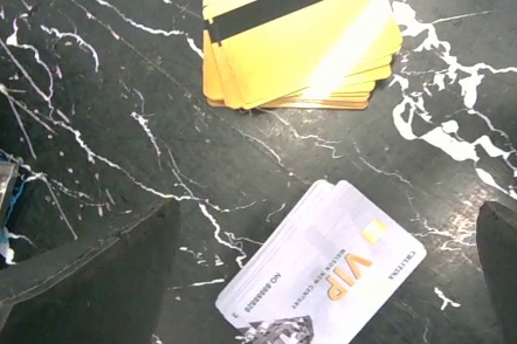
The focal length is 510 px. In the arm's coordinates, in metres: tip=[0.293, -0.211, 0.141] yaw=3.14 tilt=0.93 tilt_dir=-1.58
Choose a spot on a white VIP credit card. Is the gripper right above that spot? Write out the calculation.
White VIP credit card: at (336, 259)
Going straight down, the gripper lands at: (326, 199)
Offset right in the image ≈ 0.005 m
Offset up in the image ≈ -0.029 m
Image right, in the arm's axes = (cos(yaw), sin(yaw)) = (cos(3.14), sin(3.14)) = (-1.000, 0.002)
Image up, in the arm's axes = (-sin(yaw), cos(yaw)) = (-0.002, -1.000)
Move = offset right × image right + offset up × image up = 0.005 × (-1.000, 0.002) + (-0.029) × (-0.002, -1.000) = (-0.005, 0.029) m
New position = tip + move = (0.293, -0.211) + (-0.005, 0.029) = (0.288, -0.182) m
Distance to move = √((-0.005)² + 0.029²) = 0.029 m
Lined up (within 0.02 m)? 0.029 ≥ 0.02, so no
